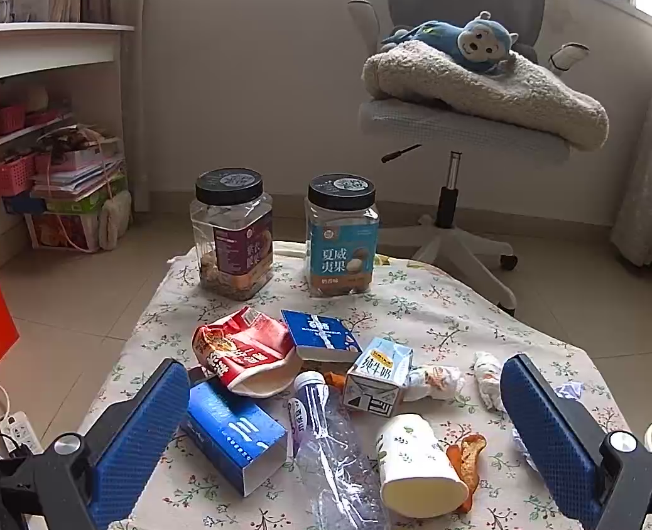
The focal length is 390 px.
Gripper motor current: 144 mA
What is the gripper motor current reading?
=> 144 mA
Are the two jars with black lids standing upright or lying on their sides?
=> Both jars are standing upright.
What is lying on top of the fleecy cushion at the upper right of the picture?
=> A blue stuffed toy
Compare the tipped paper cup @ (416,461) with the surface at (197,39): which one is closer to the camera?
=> the tipped paper cup @ (416,461)
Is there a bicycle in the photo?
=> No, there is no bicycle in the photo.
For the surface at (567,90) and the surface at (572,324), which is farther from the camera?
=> the surface at (572,324)
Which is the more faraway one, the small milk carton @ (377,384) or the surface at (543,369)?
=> the surface at (543,369)
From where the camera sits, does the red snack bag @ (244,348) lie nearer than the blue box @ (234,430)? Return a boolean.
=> false
